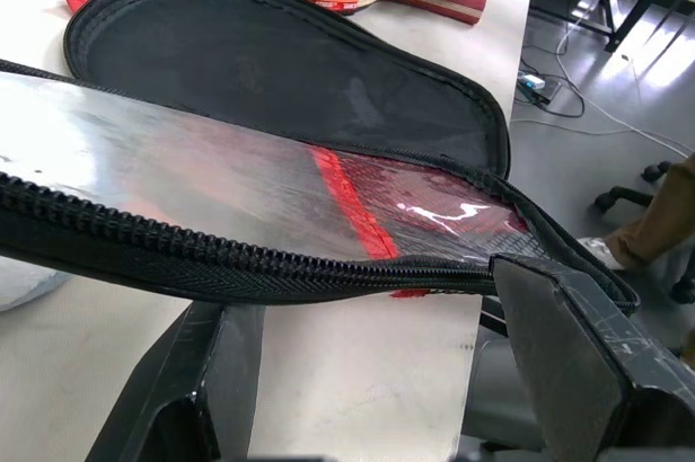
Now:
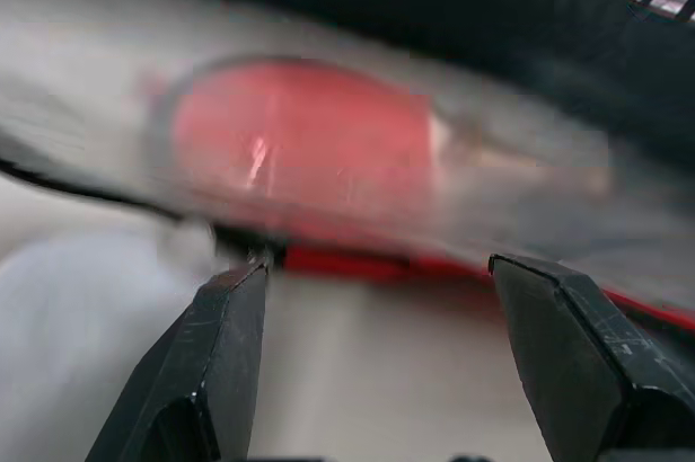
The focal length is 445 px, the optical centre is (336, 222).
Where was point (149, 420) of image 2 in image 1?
on the gripper
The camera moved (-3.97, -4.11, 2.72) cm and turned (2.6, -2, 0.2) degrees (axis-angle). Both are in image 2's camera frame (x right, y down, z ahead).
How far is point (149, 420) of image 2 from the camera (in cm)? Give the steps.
Match in image 1: it moves with the camera, so can't triangulate
Depth ≈ 5.7 cm
